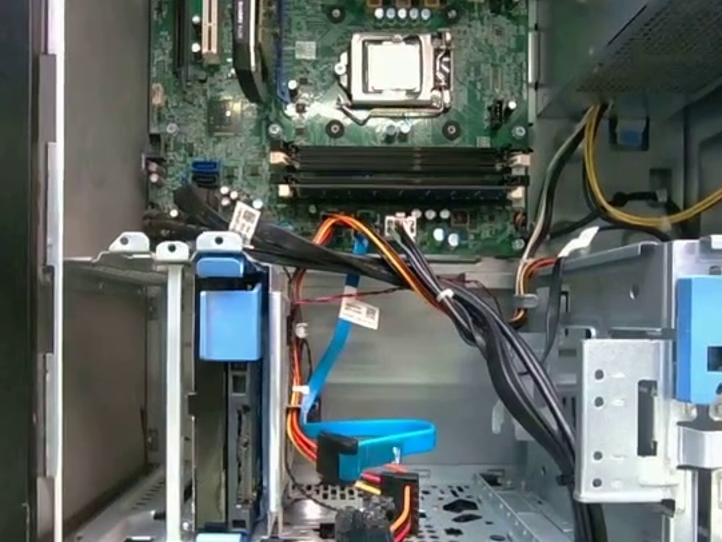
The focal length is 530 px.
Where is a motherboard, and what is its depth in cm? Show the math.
Position in the image: (377, 111)
Edges: (150, 128), (529, 128)
Apparent size = 529 − 150 = 379 px
Physical size ≈ 24.3 cm
Depth = focal length × physical size / apparent size = 530 × 24.3 / 379 = 34.0 cm
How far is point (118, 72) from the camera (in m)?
0.29
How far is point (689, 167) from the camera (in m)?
0.34
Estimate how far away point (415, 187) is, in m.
0.31
